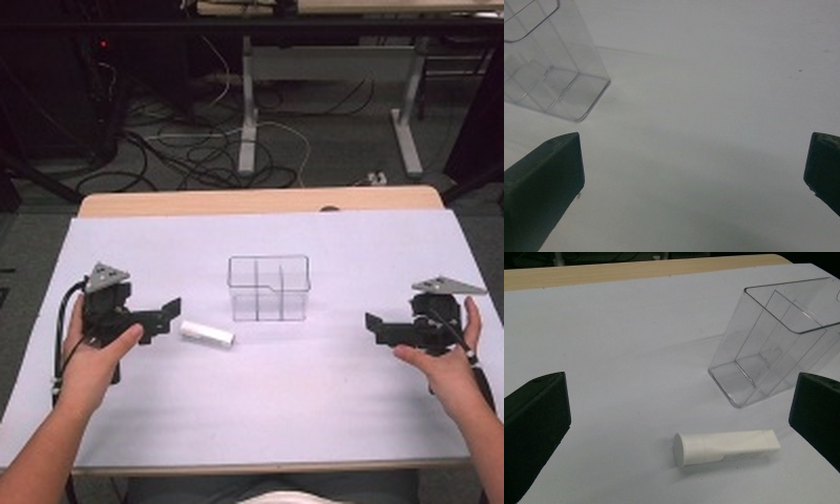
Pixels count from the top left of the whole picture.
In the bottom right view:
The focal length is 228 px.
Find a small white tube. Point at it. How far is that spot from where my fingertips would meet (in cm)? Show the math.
Where the fingertips would meet: at (685, 391), depth: about 11.2 cm
Small white tube: at (726, 446), depth: about 18.2 cm
Forward = object depth - fingertip depth = 18.2 - 11.2 = 7.0 cm
Right of the fingertips: about 3.9 cm
Down from the fingertips: about 4.9 cm
Total distance = sqrt(forward^2 + right^2 + down^2) = sqrt(7.0^2 + 3.9^2 + 4.9^2) = 9.4 cm
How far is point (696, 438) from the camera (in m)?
0.179
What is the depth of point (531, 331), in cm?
25.7
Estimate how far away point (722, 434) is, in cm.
18.9
